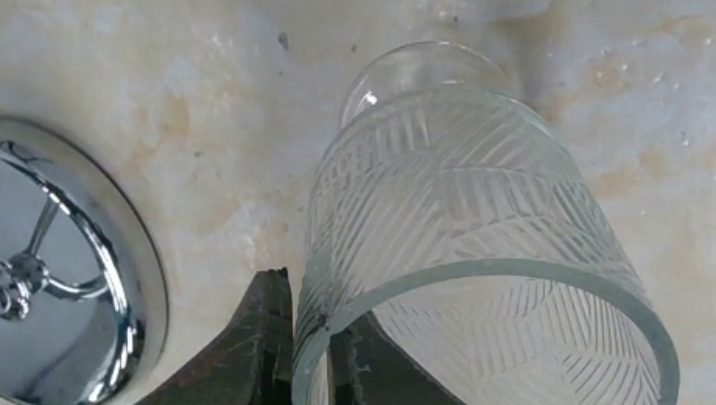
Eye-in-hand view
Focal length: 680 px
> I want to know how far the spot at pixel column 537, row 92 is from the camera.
21.5 cm
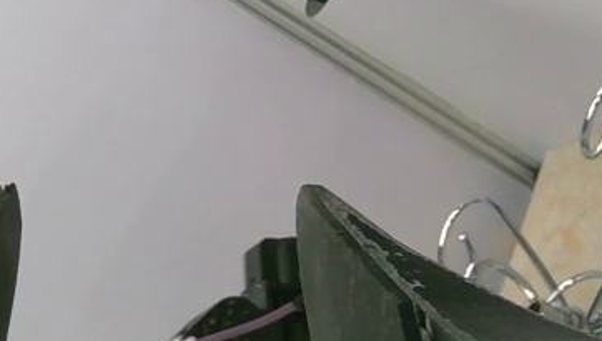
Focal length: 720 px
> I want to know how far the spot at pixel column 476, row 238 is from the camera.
105.5 cm
